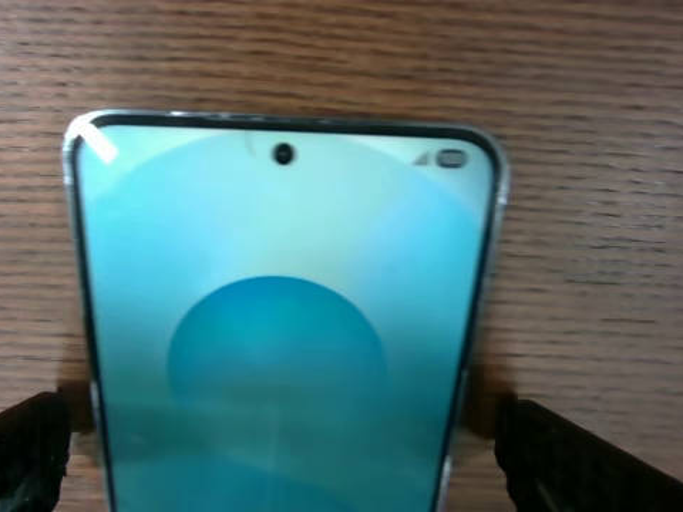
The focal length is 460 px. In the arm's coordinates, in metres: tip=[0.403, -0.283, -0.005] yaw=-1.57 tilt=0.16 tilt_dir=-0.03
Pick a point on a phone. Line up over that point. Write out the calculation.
Phone: at (285, 235)
Where the gripper would land: (286, 415)
Offset right in the picture ~ 0.000 m
Offset up in the picture ~ 0.039 m
Picture right, in the arm's axes = (cos(yaw), sin(yaw)) = (cos(-1.57), sin(-1.57)) = (0.001, -1.000)
Picture up, in the arm's axes = (-sin(yaw), cos(yaw)) = (1.000, 0.001)
Move = offset right * picture right + offset up * picture up = 0.000 * (0.001, -1.000) + 0.039 * (1.000, 0.001) = (0.039, 0.000) m
Goal = tip + move = (0.403, -0.283) + (0.039, 0.000) = (0.442, -0.283) m
Distance to move = sqrt(0.039**2 + 0.000**2) = 0.039 m
Lined up before moving (within 0.02 m)? 0.039 >= 0.02, so no
